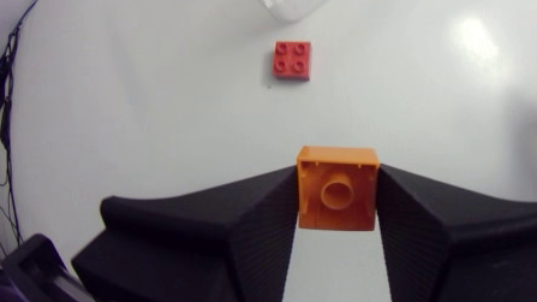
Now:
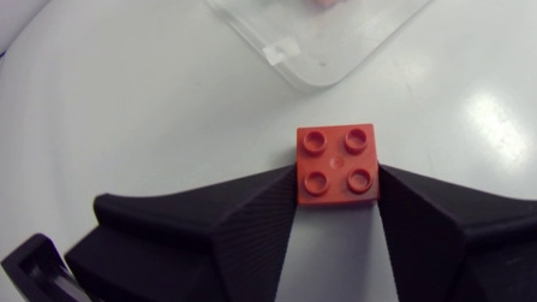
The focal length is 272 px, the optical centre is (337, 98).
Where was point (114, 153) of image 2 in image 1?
[176, 58]
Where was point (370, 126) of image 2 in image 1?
[309, 43]
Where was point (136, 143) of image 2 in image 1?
[191, 51]
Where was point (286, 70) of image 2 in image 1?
[275, 9]
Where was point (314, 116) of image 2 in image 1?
[288, 35]
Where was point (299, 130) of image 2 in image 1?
[278, 43]
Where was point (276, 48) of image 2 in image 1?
out of view
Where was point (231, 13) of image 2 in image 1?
out of view
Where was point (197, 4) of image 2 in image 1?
out of view
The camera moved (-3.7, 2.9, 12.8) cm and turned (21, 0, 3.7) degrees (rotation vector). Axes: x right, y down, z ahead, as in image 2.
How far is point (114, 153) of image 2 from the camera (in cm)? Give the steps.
In image 1: (176, 58)
Lens distortion: too large to triangulate
Depth ≈ 12.2 cm
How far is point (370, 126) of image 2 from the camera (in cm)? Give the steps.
In image 1: (309, 43)
Lens distortion: small
Without the rotation = (309, 43) rotated by (-21, 0, -3.7) degrees = (309, 146)
Disparity in x = 309 - 370 = -61 px
Pixels from centre = 309 - 337 = -28 px
Depth = (focal length · move right - pixels from centre · move ahead) / disparity = (272 · (-3.7) - (-28) · 12.8) / (-61) = (-1006.4 - (-358.4)) / (-61) = -648 / (-61) = 10.6 cm
